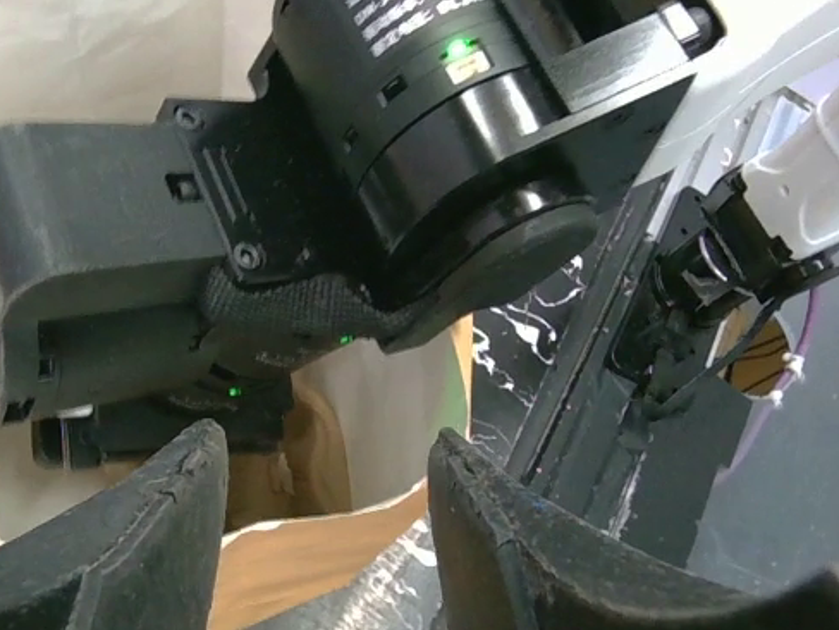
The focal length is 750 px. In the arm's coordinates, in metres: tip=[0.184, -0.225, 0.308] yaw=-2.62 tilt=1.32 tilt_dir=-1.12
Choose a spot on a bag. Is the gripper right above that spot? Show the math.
Bag: pixel (128, 28)
Spot straight below the gripper: (189, 594)
Offset right in the picture ≈ -0.055 m
Offset up in the picture ≈ 0.151 m
Picture right, in the arm's axes = (cos(yaw), sin(yaw)) = (cos(-2.62), sin(-2.62)) = (-0.867, -0.498)
Picture up, in the arm's axes = (-sin(yaw), cos(yaw)) = (0.498, -0.867)
Move = offset right × picture right + offset up × picture up = -0.055 × (-0.867, -0.498) + 0.151 × (0.498, -0.867) = (0.123, -0.104) m
Goal = tip + move = (0.184, -0.225) + (0.123, -0.104) = (0.307, -0.329) m
Length of the move = √(0.123² + (-0.104)²) = 0.161 m
Lined up (within 0.02 m)? 0.161 ≥ 0.02, so no
